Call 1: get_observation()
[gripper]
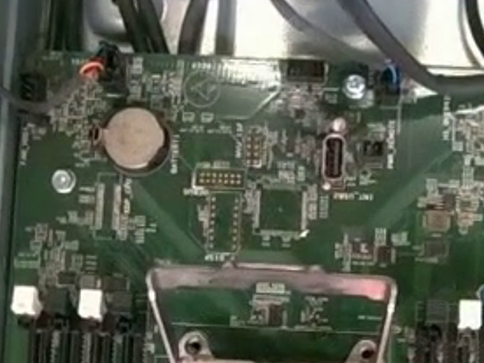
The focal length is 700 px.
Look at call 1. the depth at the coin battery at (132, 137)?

8.8 inches.

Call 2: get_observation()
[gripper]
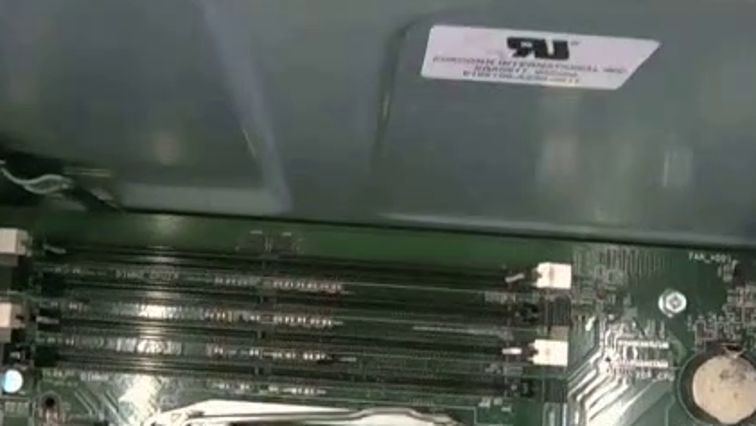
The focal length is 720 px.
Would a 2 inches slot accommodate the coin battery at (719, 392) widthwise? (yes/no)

Yes.

